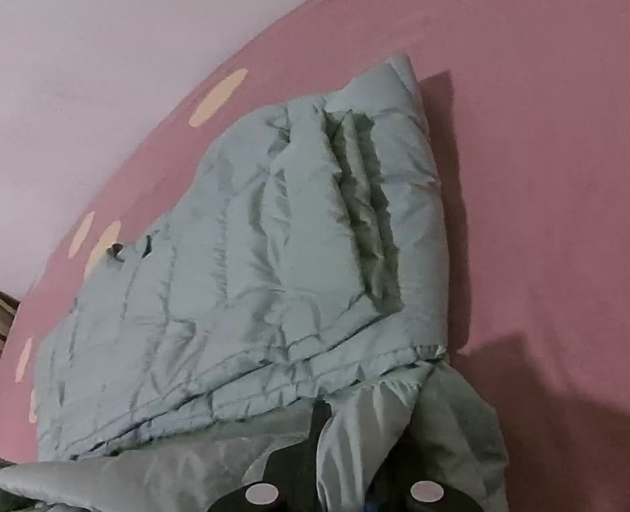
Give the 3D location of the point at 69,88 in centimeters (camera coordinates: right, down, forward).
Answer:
(-45.5, -32.4, 62.7)

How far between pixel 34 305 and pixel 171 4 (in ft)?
2.291

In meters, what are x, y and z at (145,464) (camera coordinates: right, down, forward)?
(-0.082, 0.095, 0.166)

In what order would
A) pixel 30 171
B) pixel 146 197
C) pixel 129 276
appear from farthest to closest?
pixel 30 171
pixel 146 197
pixel 129 276

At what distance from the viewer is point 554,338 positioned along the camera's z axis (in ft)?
0.390

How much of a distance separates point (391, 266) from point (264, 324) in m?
0.061

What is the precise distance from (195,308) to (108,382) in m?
0.088

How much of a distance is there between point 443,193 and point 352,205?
4.5 cm

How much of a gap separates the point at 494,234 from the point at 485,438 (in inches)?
3.22

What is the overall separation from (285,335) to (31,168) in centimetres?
87.5

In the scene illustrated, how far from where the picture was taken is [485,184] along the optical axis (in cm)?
17.2

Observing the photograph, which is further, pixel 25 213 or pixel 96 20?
pixel 25 213

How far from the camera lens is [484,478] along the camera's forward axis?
0.101m

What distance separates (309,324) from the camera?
0.158 meters

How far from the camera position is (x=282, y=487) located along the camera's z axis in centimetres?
7.8

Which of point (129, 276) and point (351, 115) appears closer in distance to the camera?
point (351, 115)

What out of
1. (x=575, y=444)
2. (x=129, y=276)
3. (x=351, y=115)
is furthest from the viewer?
(x=129, y=276)

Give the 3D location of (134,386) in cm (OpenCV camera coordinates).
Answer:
(-10.7, 7.3, 21.7)

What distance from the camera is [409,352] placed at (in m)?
0.132

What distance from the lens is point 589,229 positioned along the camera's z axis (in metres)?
0.129

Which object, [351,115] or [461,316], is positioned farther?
[351,115]

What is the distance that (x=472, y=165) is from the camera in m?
0.182

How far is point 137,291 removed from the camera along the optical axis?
294 mm
